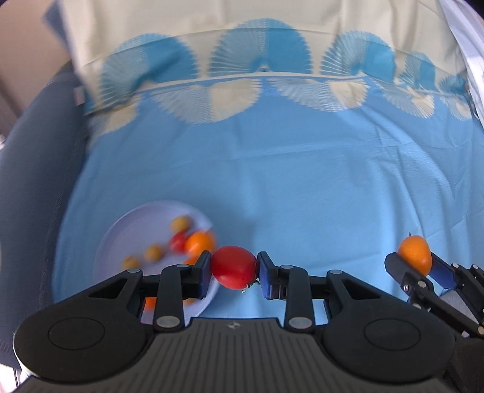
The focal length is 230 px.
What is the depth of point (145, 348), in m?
0.048
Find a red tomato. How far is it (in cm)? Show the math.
Position in the image: (177, 242)
Opposite edges: (175, 253), (180, 231)
Apparent span = √((180 − 175)² + (253 − 231)²) = 23 px
Actual span ≈ 3.2 cm
Distance from the camera = focal length × actual span / apparent span = 230 × 3.2 / 23 = 32.0 cm
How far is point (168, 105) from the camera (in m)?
0.467
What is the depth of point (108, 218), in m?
0.363
